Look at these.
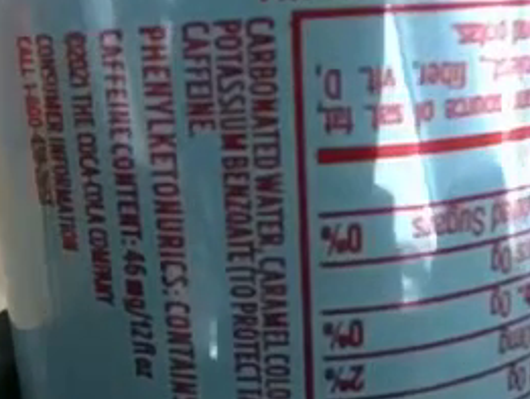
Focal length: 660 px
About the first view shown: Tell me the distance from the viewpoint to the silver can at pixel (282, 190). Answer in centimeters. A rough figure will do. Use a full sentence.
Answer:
The depth of the silver can at pixel (282, 190) is 6cm.
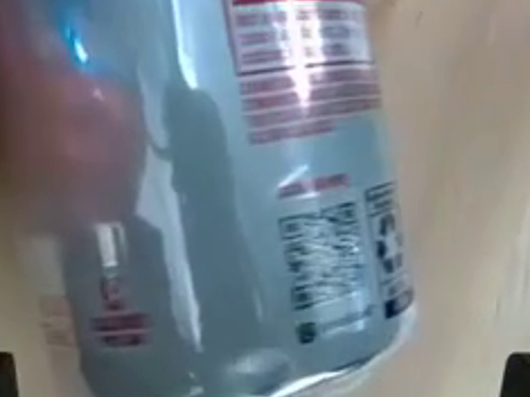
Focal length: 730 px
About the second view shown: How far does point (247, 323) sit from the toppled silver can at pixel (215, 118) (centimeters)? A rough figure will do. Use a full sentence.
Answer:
The toppled silver can at pixel (215, 118) and point (247, 323) are 3cm apart.
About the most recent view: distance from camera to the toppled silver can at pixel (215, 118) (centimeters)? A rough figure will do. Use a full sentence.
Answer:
The picture puts the toppled silver can at pixel (215, 118) at a depth of 10cm.
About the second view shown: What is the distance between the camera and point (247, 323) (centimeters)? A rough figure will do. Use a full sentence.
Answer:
The distance between the lens and point (247, 323) is 10cm.
